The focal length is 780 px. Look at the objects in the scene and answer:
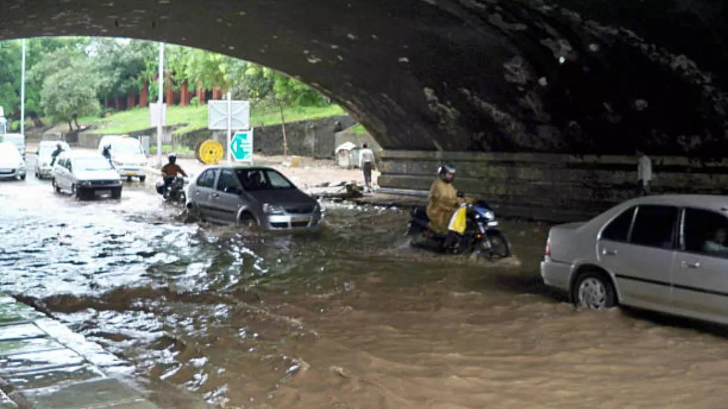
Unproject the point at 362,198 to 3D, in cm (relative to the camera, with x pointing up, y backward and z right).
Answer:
(19, -2500, -5)

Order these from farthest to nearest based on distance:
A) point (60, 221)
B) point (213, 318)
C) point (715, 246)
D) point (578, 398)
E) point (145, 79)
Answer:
point (145, 79), point (60, 221), point (213, 318), point (715, 246), point (578, 398)

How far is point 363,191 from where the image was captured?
27266 mm

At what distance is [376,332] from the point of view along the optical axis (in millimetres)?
8180

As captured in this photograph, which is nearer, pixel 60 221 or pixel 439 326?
pixel 439 326

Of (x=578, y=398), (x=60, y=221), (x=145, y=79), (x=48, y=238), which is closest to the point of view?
(x=578, y=398)

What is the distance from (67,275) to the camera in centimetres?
1184

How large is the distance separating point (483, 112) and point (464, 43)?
3.83 meters

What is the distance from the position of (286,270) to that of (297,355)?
513 centimetres

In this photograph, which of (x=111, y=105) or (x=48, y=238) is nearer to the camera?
(x=48, y=238)

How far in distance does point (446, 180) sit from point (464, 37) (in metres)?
4.65

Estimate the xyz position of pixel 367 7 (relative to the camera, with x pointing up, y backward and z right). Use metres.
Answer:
(3.91, -15.45, 0.07)

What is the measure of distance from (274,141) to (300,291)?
39307 mm

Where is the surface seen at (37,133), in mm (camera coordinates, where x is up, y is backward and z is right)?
(7217, -78938, -32981)

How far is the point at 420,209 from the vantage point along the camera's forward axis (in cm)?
1387

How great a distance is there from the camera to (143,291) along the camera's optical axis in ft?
34.6

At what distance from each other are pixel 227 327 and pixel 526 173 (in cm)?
1350

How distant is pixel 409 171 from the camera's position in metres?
25.1

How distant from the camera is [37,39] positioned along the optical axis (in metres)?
78.6

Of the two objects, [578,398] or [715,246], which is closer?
[578,398]

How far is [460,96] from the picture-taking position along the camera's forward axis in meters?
20.3

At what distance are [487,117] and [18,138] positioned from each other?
1403 inches

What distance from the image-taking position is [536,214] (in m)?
20.0
